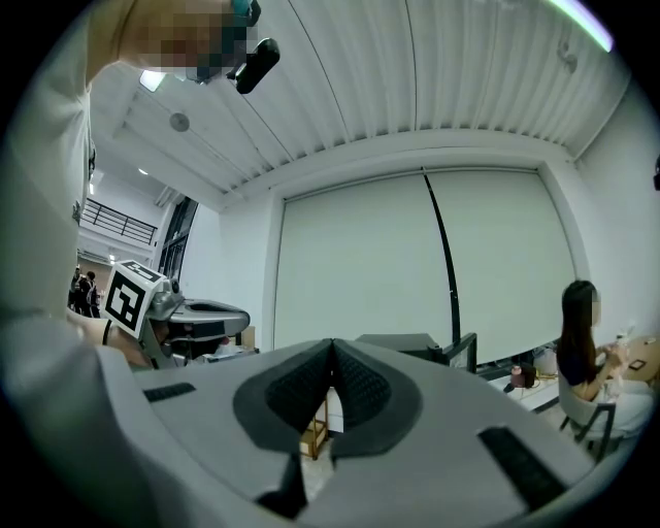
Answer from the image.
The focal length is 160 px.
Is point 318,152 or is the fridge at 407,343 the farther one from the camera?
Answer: Point 318,152
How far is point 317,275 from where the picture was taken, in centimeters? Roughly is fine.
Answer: 162 centimeters
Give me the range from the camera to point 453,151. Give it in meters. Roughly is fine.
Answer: 1.20 meters
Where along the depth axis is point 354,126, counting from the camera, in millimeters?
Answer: 1369 millimeters
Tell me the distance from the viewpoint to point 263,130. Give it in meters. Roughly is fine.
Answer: 1.36 meters
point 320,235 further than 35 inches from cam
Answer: Yes
